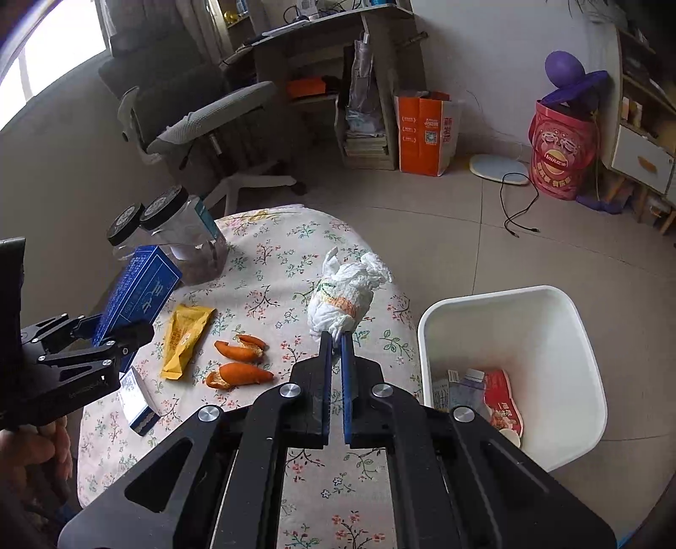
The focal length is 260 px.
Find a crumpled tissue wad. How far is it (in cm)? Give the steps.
Location: (344, 291)
Edge pixels: (321, 278), (367, 311)
Size in pixels = sqrt((367 - 321)**2 + (311 - 278)**2) = 57 px
Physical size ~ 3.0 cm
Depth = focal length * physical size / size in pixels = 260 * 3.0 / 57 = 13.7 cm
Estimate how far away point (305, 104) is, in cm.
111.4
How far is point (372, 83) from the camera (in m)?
0.752
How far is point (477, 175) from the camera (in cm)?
89.0
